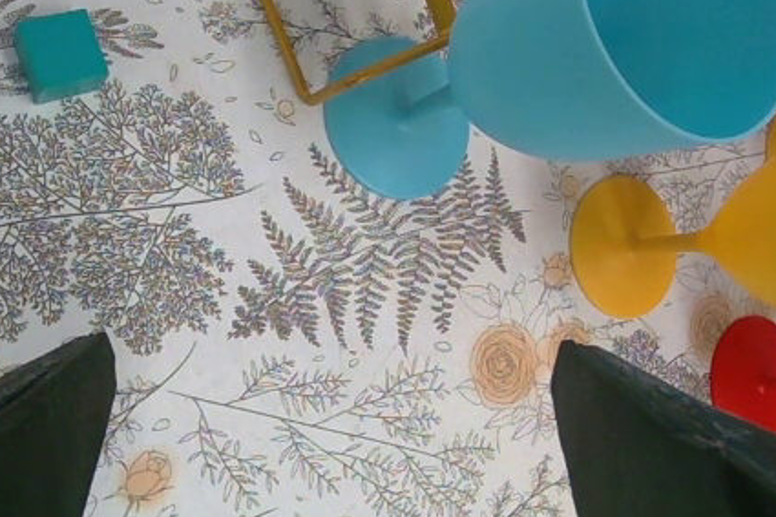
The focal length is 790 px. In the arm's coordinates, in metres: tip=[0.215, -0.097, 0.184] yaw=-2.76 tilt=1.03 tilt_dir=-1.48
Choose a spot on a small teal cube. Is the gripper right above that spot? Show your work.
Small teal cube: pixel (57, 37)
Where the gripper would land: (145, 346)
Offset right in the picture: about -0.039 m
Offset up in the picture: about 0.108 m
Picture right, in the arm's axes = (cos(yaw), sin(yaw)) = (cos(-2.76), sin(-2.76)) = (-0.928, -0.372)
Picture up, in the arm's axes = (-sin(yaw), cos(yaw)) = (0.372, -0.928)
Move = offset right * picture right + offset up * picture up = -0.039 * (-0.928, -0.372) + 0.108 * (0.372, -0.928) = (0.076, -0.086) m
New position = tip + move = (0.215, -0.097) + (0.076, -0.086) = (0.291, -0.183) m
Distance to move = sqrt(0.076^2 + (-0.086)^2) = 0.115 m
Lined up (within 0.02 m)? 0.115 >= 0.02, so no
